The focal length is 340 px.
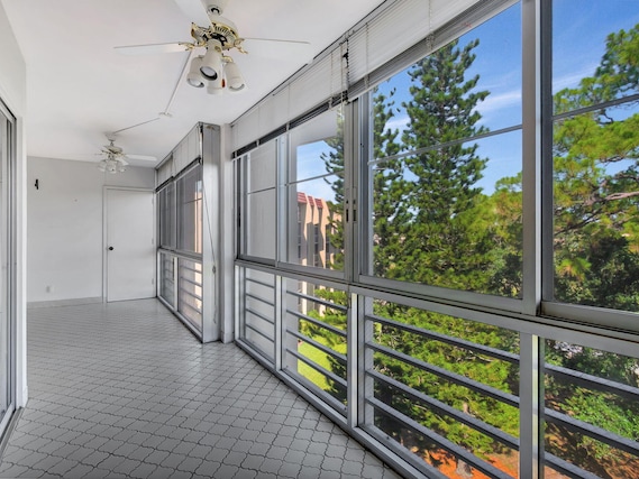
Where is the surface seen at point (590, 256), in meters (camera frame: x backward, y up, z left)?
(-1.18, -0.06, -0.90)

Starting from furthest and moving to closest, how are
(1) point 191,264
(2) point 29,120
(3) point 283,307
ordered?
(1) point 191,264, (2) point 29,120, (3) point 283,307

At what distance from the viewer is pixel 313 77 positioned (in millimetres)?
2389

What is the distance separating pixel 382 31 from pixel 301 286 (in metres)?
1.97

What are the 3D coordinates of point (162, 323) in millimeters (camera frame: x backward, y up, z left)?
(-4551, -1142, 2140)

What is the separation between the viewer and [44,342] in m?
3.66

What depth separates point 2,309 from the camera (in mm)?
1961

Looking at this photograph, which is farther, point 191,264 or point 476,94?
point 191,264

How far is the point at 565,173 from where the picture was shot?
4.03 feet

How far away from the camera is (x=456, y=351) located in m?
1.79

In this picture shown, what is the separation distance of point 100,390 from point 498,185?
300cm

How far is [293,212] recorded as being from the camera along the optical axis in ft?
9.45

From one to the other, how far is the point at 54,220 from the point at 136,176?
147 cm

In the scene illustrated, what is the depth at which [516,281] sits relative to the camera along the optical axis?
1.38 m

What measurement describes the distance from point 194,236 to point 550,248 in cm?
399

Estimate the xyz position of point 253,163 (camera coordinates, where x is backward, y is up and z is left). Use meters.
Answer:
(-3.51, 0.79, 0.69)

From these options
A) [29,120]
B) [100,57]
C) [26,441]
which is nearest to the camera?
[26,441]

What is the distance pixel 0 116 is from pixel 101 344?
2559mm

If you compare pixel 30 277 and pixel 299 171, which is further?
pixel 30 277

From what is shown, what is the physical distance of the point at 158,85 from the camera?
275 centimetres

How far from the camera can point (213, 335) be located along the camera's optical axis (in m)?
3.80

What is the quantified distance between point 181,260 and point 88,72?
312cm

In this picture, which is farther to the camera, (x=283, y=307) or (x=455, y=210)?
(x=283, y=307)
